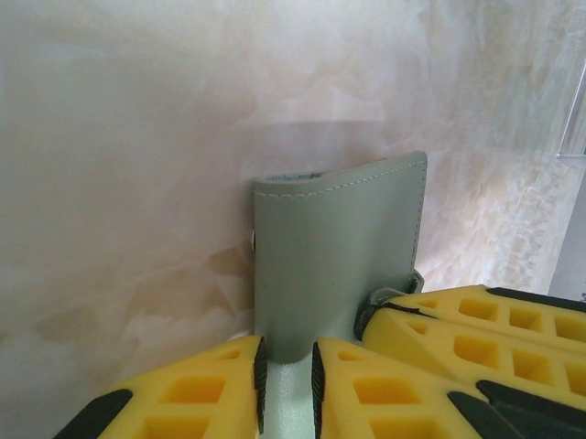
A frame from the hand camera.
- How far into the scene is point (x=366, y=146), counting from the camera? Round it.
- Point (x=366, y=146) is at a depth of 12 cm.
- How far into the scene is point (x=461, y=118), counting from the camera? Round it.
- Point (x=461, y=118) is at a depth of 17 cm.
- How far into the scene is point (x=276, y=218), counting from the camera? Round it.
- Point (x=276, y=218) is at a depth of 9 cm.
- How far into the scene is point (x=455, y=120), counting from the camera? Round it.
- Point (x=455, y=120) is at a depth of 17 cm.
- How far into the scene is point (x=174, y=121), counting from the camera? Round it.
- Point (x=174, y=121) is at a depth of 7 cm.
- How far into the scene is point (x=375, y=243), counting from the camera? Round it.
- Point (x=375, y=243) is at a depth of 11 cm.
